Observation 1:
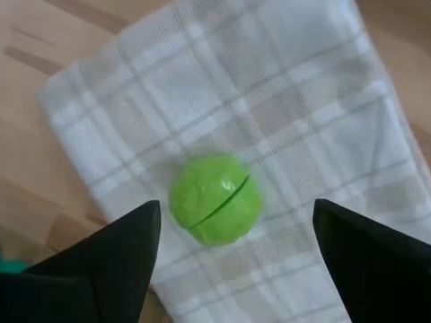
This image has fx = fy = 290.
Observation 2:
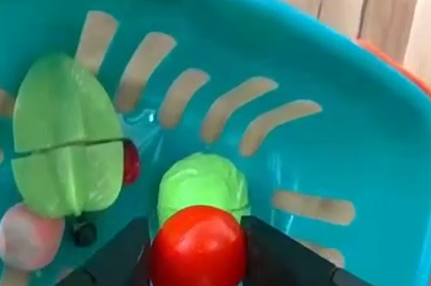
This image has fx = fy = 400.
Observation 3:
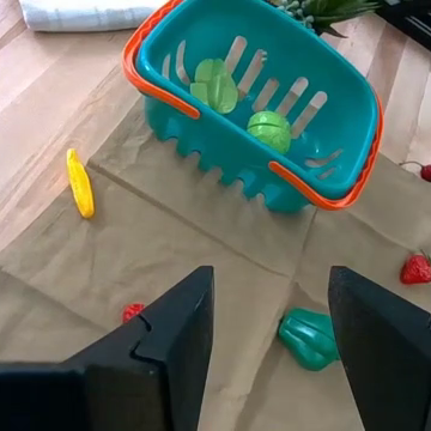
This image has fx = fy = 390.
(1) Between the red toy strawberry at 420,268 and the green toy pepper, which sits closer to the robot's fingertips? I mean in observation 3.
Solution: the green toy pepper
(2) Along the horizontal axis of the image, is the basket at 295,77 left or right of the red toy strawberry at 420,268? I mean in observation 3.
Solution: left
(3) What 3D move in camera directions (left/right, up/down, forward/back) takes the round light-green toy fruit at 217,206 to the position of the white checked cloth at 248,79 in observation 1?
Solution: right by 1 inch, up by 3 inches, forward by 1 inch
